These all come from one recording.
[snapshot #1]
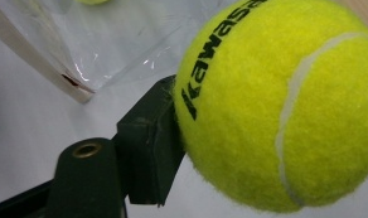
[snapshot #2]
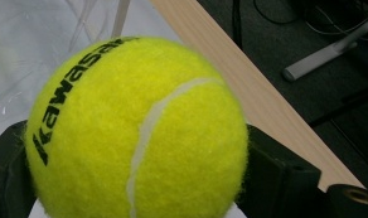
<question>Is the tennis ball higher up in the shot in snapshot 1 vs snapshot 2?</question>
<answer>Yes</answer>
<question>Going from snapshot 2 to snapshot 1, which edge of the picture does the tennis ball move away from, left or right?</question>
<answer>Left</answer>
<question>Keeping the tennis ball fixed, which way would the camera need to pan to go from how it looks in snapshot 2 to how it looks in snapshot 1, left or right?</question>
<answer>Left</answer>
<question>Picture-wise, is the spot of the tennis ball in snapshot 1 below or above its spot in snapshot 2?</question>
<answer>Above</answer>
